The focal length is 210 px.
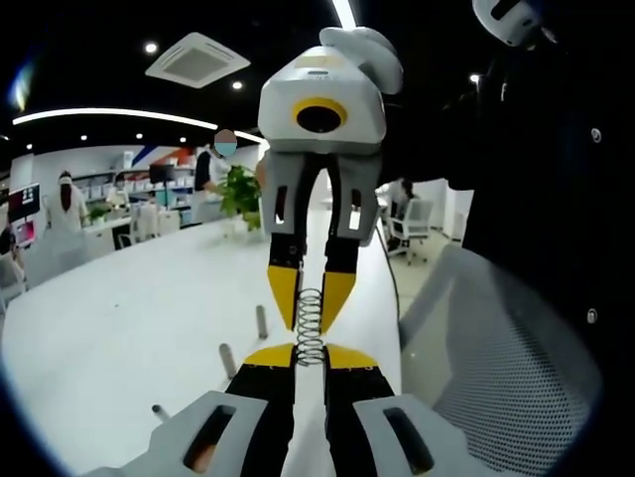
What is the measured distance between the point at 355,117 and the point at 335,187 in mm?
54

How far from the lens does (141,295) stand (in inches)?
15.05

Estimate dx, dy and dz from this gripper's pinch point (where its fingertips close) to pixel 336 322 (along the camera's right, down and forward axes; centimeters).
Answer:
(3.5, 7.8, 23.9)

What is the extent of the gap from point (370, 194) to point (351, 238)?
0.033 meters

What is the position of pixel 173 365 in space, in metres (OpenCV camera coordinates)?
(-0.205, 0.173, 0.216)

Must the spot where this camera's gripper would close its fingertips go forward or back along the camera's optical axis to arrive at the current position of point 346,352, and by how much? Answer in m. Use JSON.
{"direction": "back", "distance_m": 0.020}

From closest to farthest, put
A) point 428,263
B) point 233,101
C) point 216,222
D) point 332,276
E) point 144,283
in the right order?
point 332,276, point 144,283, point 216,222, point 428,263, point 233,101

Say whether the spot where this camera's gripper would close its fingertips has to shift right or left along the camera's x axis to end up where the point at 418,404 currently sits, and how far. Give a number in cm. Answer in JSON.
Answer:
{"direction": "right", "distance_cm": 2.9}

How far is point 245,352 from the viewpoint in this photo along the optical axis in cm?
27.2

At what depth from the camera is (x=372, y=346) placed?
11.43 inches

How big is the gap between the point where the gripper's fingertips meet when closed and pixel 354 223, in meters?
0.079

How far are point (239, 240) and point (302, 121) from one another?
88.8 centimetres

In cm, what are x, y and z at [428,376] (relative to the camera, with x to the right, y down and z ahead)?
(15.6, 18.0, 21.8)

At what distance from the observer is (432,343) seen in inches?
10.15

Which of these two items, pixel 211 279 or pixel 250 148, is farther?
pixel 250 148

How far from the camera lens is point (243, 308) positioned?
390mm

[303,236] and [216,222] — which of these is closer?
[303,236]

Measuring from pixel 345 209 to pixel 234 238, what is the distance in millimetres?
906

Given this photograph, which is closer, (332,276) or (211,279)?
(332,276)

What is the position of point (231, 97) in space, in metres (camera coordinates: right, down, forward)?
(-1.624, -2.876, 3.121)

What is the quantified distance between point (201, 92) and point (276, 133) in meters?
4.268

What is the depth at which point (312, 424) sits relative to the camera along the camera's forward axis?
0.163 meters

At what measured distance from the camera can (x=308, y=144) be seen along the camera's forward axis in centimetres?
12.7

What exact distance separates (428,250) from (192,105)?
5410mm

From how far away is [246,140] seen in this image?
16.605 feet

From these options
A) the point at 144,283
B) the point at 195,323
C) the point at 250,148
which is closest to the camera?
the point at 195,323

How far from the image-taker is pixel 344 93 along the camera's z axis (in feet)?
0.257
